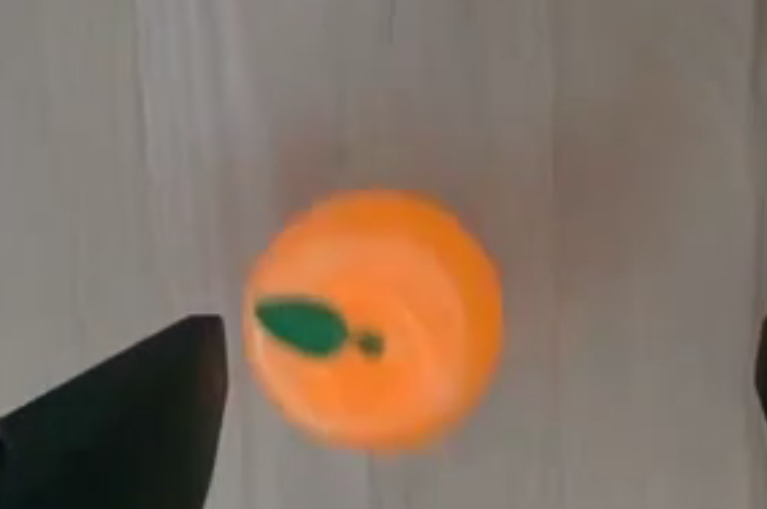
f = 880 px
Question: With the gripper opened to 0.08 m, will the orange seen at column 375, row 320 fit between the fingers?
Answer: yes

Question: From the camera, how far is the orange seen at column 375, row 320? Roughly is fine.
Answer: 0.16 m

